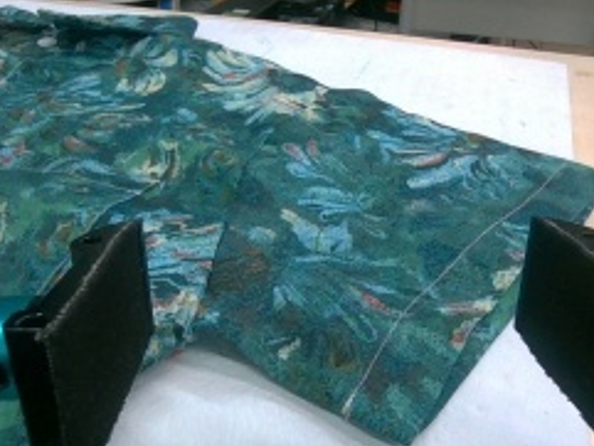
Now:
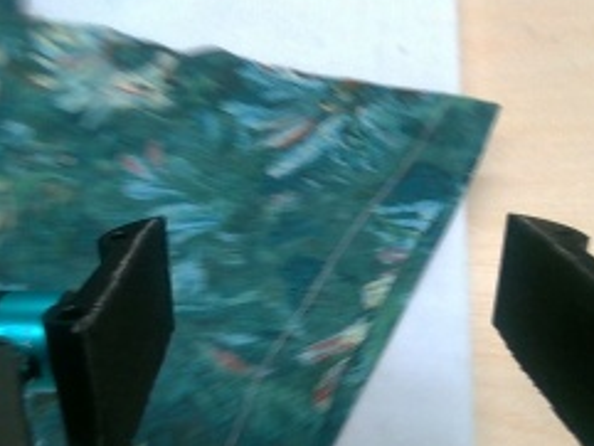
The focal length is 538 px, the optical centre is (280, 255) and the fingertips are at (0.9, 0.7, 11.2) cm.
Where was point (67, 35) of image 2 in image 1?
[235, 58]
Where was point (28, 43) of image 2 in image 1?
[202, 57]
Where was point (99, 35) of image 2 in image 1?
[262, 63]
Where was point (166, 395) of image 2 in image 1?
[320, 313]
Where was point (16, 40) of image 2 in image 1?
[191, 53]
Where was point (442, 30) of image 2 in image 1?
[557, 117]
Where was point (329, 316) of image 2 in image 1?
[460, 289]
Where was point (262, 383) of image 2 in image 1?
[401, 322]
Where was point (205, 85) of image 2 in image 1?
[354, 113]
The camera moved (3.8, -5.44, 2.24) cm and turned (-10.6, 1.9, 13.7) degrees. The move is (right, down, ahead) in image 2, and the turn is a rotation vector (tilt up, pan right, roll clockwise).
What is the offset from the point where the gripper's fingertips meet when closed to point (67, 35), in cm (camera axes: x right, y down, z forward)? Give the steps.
Same point in image 1: (235, 58)
Lens distortion: small
Corrected for the turn = (235, 58) rotated by (10.6, -1.9, -13.7) degrees = (150, -44)
Parallax in x = 150 - 67 = 83 px
Pixels from centre = 150 - 280 = -130 px
Depth = (focal length · move right - pixels from centre · move ahead) / parallax = (538 · 3.8 - (-130) · 2.24) / 83 = (2044.4 - (-291.2)) / 83 = 2335.6 / 83 = 28.1 cm
Right of the camera = (x - centre x) · depth / focal length = (67 - 280) · 28.1 / 538 = -11.1 cm
Down from the camera = (y - centre y) · depth / focal length = (35 - 255) · 28.1 / 538 = -11.5 cm
Offset = (right, down, depth) - fingertips = (-11.1, -11.5, 28.1) - (0.9, 0.7, 11.2) = (-12.0, -12.2, 16.9) cm
Between the fingers? no
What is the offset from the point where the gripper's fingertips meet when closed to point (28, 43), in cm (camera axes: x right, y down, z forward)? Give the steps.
Same point in image 1: (202, 57)
Lens distortion: small
Corrected for the turn = (202, 57) rotated by (10.6, -1.9, -13.7) degrees = (114, -37)
Parallax in x = 114 - 28 = 86 px
Pixels from centre = 114 - 280 = -166 px
Depth = (focal length · move right - pixels from centre · move ahead) / parallax = (538 · 3.8 - (-166) · 2.24) / 86 = (2044.4 - (-371.84)) / 86 = 2416.24 / 86 = 28.1 cm
Right of the camera ≈ -13.2 cm
Down from the camera ≈ -11.2 cm
Offset = (right, down, depth) - fingertips = (-13.2, -11.2, 28.1) - (0.9, 0.7, 11.2) = (-14.1, -11.9, 16.9) cm
Between the fingers? no
